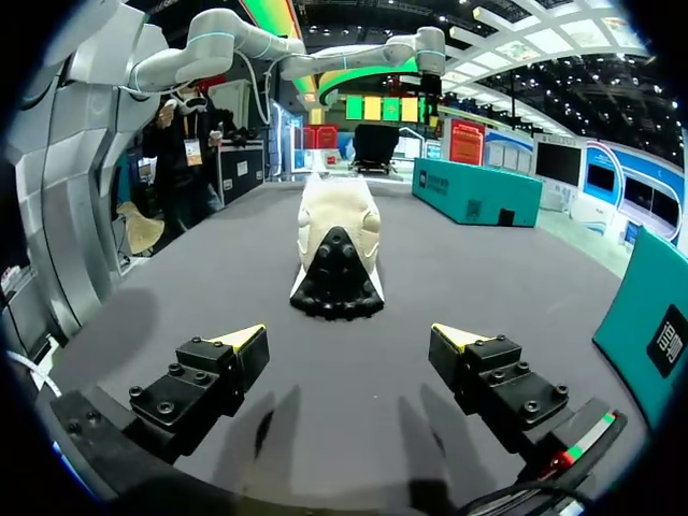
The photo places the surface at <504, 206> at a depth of 47.7 cm.
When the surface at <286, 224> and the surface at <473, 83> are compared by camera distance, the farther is the surface at <473, 83>.
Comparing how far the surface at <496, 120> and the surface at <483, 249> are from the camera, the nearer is the surface at <483, 249>.
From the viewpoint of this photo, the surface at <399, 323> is 20.2 cm away.
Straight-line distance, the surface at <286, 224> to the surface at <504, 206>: 52.8 cm.
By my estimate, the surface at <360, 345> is 17.6 cm from the camera.
